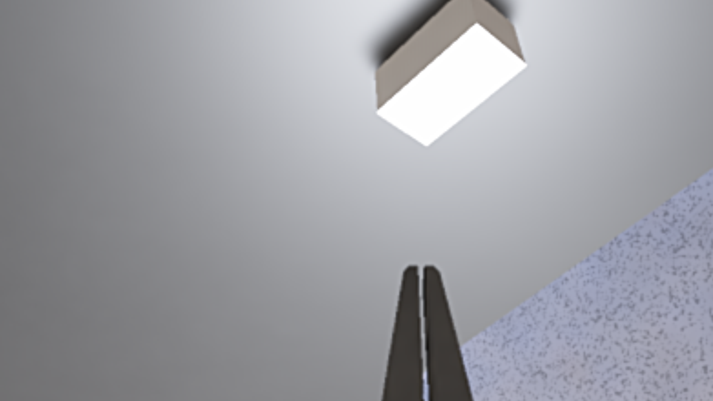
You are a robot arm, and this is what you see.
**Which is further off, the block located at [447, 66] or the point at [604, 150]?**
The point at [604, 150].

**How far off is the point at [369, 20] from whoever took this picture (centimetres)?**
About 20.4 cm.

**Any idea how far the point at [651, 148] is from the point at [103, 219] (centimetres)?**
About 20.5 cm.

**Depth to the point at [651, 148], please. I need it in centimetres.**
About 24.5 cm.

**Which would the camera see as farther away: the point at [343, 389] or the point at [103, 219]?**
The point at [343, 389].

